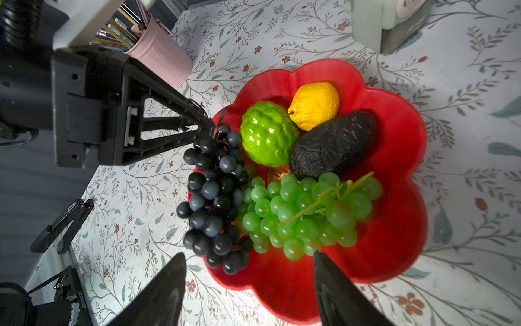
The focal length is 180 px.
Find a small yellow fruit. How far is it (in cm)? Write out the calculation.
Location: (313, 107)
Opposite edges: (289, 116), (337, 92)
Apparent size = √((337 − 289)² + (116 − 92)²) = 54 px
Actual size ≈ 5.5 cm
Distance = focal length × actual size ÷ apparent size = 180 × 5.5 ÷ 54 = 18.3 cm
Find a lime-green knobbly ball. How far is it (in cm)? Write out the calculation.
Location: (270, 134)
Opposite edges: (254, 161), (280, 106)
Apparent size = √((280 − 254)² + (161 − 106)²) = 61 px
Actual size ≈ 6.6 cm
Distance = focal length × actual size ÷ apparent size = 180 × 6.6 ÷ 61 = 19.5 cm
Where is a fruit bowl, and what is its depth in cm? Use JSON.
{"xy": [388, 248], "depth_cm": 14.1}
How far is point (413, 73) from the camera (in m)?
0.205
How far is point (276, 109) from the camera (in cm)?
20.3
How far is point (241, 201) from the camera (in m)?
0.207
